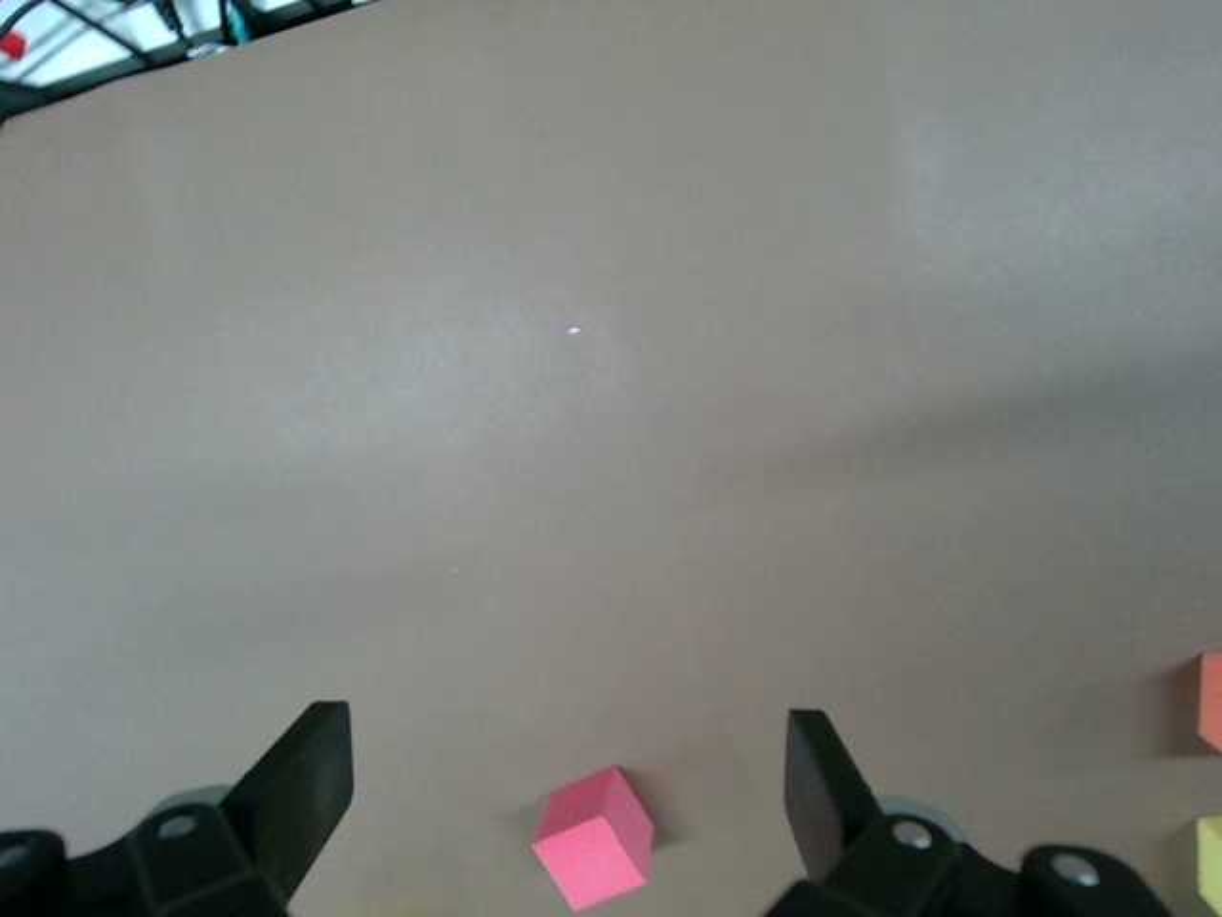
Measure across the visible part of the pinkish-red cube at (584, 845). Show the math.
Physical size ≈ 8.2 cm
Edge pixels: (545, 865), (646, 815)
Size in the image = √((646 − 545)² + (865 − 815)²) = 113 px
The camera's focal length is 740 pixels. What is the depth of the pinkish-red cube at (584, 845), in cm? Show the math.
Distance from the camera = focal length × physical size ÷ size in the image = 740 × 8.2 ÷ 113 = 53.7 cm
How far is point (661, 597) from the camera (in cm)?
53.5
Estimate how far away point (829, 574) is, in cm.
51.7
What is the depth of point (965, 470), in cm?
49.3
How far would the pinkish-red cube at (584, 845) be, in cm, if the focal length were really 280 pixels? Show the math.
Distance from the camera = focal length × physical size ÷ size in the image = 280 × 8.2 ÷ 113 = 20.3 cm
